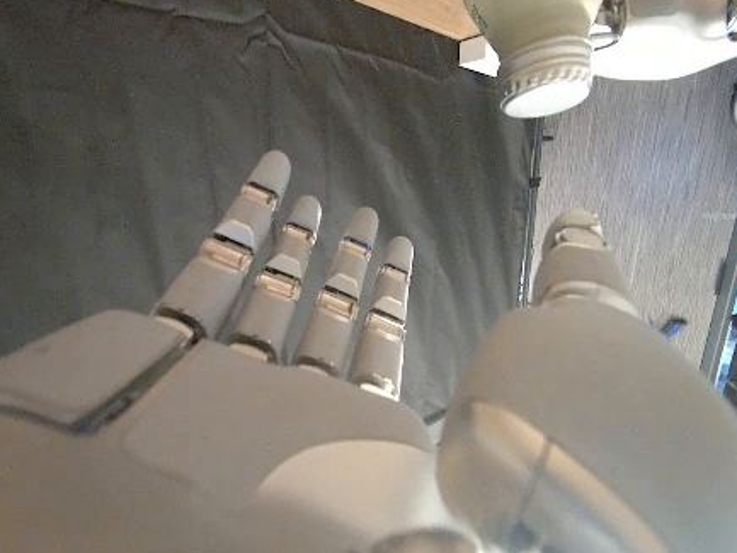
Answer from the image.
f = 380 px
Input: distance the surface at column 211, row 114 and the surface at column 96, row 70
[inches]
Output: Just about 5.1 in.
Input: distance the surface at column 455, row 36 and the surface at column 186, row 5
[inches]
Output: Just about 20.1 in.
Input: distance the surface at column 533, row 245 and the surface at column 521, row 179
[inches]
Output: Just about 7.7 in.
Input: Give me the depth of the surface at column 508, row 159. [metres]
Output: Its depth is about 0.965 m.
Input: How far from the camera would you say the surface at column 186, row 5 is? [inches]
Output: Looks like 18.3 in.
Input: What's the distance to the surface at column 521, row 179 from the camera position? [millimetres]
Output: Depth: 1016 mm.
